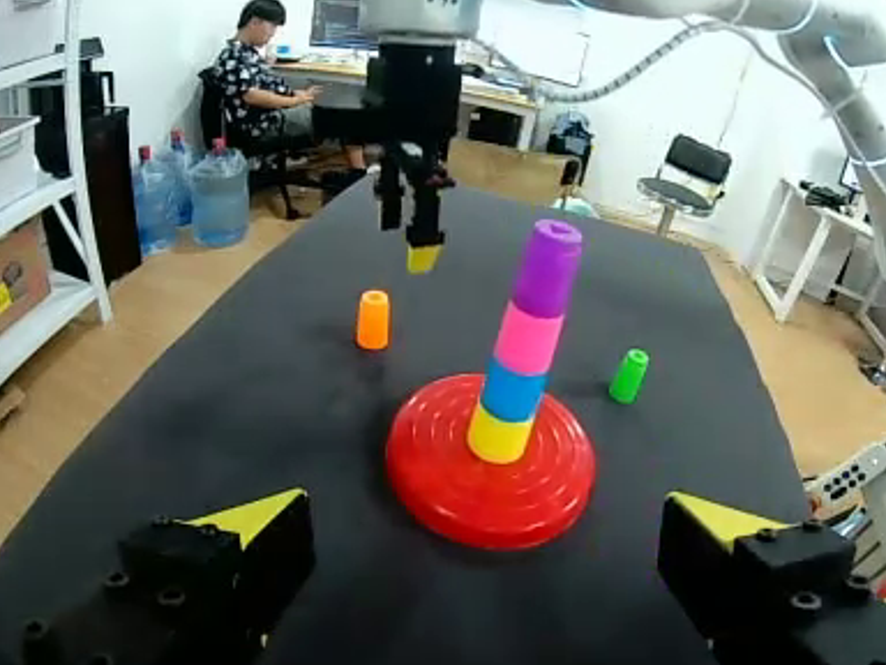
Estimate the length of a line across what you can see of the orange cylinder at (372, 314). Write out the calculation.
True size: about 6.2 cm
Endpoints: (370, 350), (375, 290)
Size in the image = sqrt((375 - 370)^2 + (350 - 290)^2) = 60 px
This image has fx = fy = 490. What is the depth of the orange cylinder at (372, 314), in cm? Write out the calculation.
Depth = focal length * true size / size in the image = 490 * 6.2 / 60 = 50.6 cm
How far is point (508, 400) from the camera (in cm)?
33.5
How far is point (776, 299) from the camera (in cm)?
217.4
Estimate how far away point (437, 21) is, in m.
0.295
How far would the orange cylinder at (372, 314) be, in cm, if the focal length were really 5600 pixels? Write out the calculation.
Depth = focal length * true size / size in the image = 5600 * 6.2 / 60 = 578.7 cm
